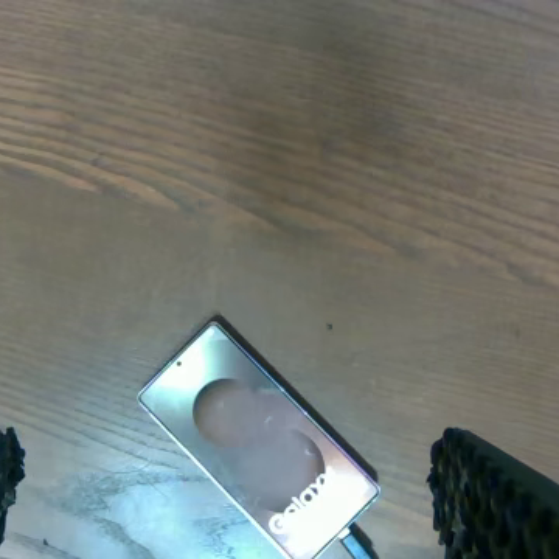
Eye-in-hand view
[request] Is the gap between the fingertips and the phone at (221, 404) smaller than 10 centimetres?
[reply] No.
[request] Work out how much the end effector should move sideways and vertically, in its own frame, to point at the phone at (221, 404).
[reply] Left: 0.4 centimetres; down: 15.9 centimetres.
